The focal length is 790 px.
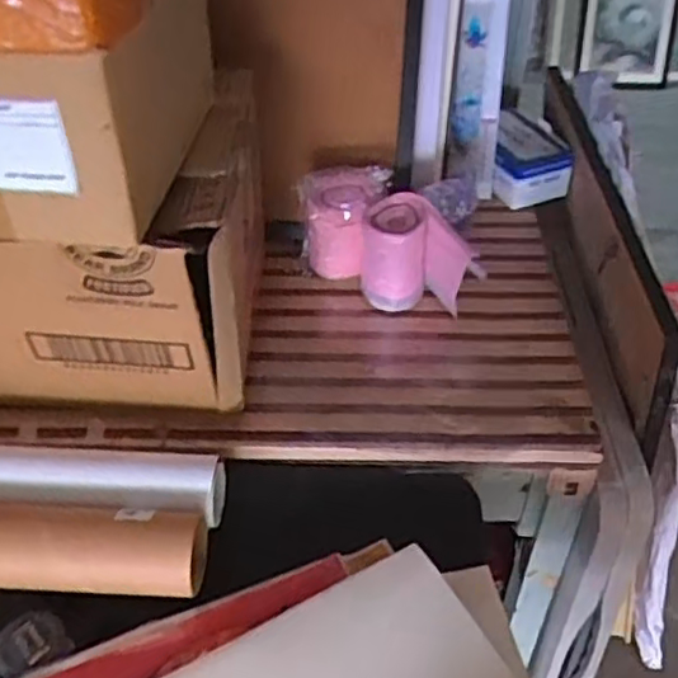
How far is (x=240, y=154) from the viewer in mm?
803

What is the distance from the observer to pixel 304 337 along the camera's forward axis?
97.6 cm

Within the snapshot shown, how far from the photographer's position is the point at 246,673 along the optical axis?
0.656 m

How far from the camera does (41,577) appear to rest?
2.325 feet

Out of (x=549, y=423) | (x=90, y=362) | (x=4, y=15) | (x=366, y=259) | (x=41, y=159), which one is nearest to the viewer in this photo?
(x=4, y=15)

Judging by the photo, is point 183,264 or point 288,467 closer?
point 183,264

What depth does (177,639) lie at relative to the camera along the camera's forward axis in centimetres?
68.6

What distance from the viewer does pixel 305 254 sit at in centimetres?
104.9

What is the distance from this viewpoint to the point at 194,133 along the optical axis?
96.3cm

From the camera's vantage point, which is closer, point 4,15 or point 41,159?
point 4,15

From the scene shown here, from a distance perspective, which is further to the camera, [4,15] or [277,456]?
[277,456]

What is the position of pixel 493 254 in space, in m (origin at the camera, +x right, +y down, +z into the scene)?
(0.214, -0.117, 1.091)

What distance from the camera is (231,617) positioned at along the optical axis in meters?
0.702

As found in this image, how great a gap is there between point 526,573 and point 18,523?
61.4 cm

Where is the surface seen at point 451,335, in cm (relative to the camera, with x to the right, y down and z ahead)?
(14.0, -0.4, 98.1)

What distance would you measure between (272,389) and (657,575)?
693mm

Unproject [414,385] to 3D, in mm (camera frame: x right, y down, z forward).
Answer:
(88, 54, 916)

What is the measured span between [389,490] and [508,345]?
0.245 metres

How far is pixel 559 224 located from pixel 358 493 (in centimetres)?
53.7

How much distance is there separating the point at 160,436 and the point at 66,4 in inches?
18.21

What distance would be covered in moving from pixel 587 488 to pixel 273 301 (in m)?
0.444

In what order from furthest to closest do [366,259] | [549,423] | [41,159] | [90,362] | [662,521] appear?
[662,521]
[366,259]
[549,423]
[90,362]
[41,159]

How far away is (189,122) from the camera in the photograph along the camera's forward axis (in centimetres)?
94.8
